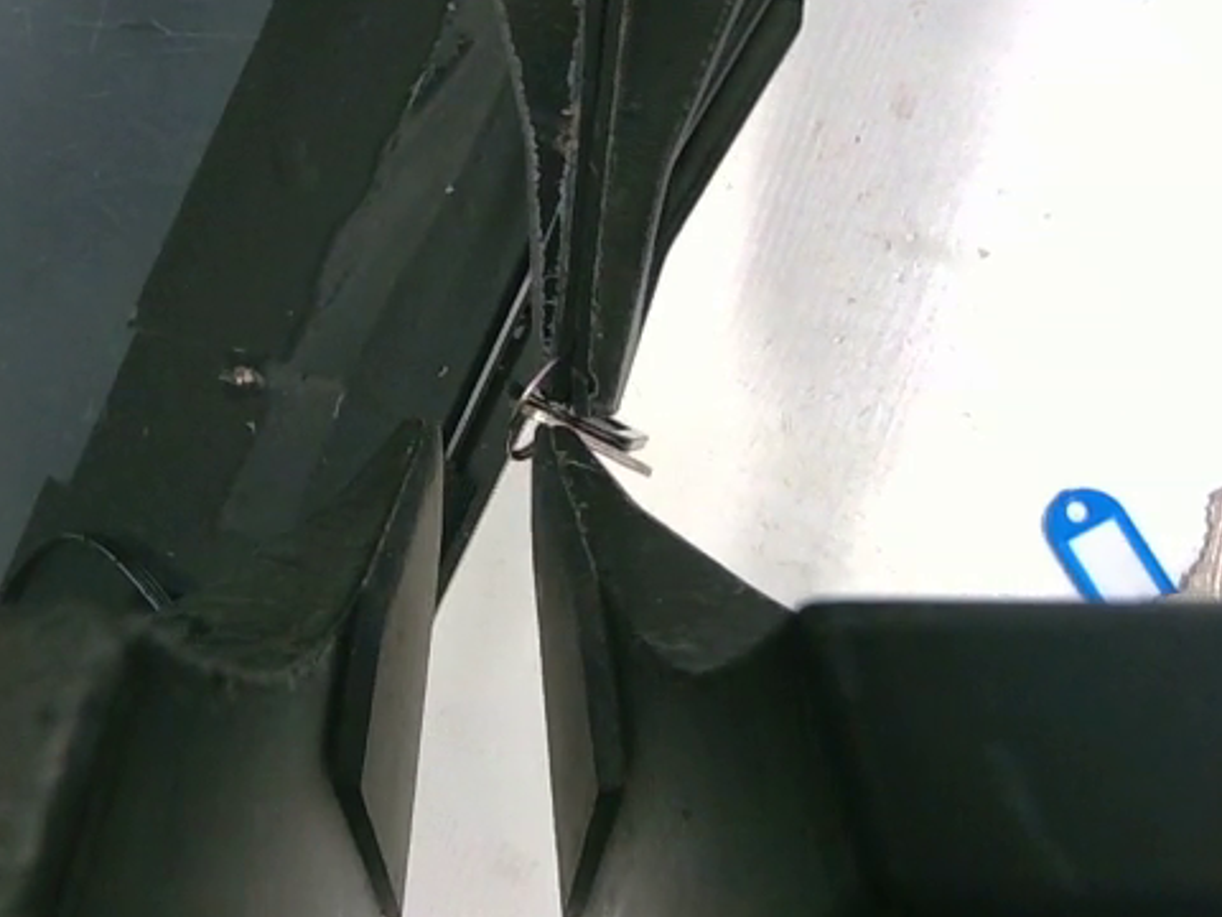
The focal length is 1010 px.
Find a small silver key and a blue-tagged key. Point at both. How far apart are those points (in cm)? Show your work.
Small silver key: pixel (1207, 582), depth ≈ 27.2 cm
Blue-tagged key: pixel (1095, 538), depth ≈ 28.1 cm
Offset across the image ≈ 2.8 cm
Depth offset = 28.1 - 27.2 = 0.9 cm
Straight-line distance = sqrt(offset across the image^2 + depth offset^2) = sqrt(2.8^2 + 0.9^2) = 2.9 cm
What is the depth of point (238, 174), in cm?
37.5
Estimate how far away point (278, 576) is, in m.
0.087
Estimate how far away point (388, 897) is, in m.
0.090
